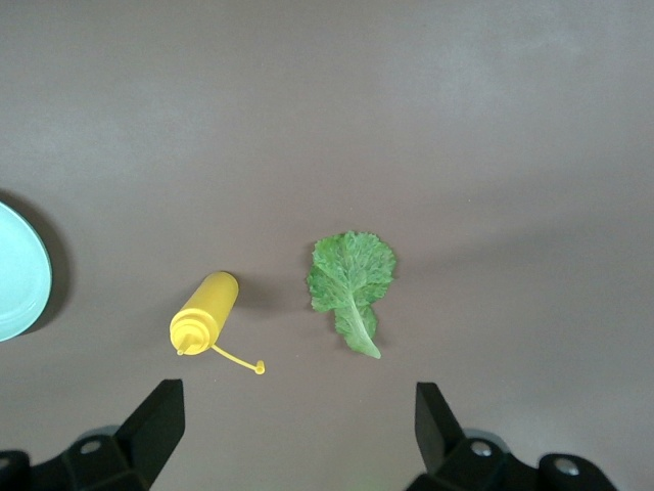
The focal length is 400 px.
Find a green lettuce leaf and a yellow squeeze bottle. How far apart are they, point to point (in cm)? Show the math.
Green lettuce leaf: pixel (351, 275), depth: about 51.4 cm
Yellow squeeze bottle: pixel (196, 326), depth: about 37.7 cm
Gap across the image: about 15.9 cm
Depth gap = 51.4 - 37.7 = 13.7 cm
Total distance = sqrt(gap across the image^2 + depth gap^2) = sqrt(15.9^2 + 13.7^2) = 21.0 cm
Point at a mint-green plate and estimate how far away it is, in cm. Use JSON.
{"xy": [26, 273], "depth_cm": 49.4}
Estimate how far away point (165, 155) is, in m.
0.481
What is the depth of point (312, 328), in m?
0.548
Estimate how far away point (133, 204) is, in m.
0.492
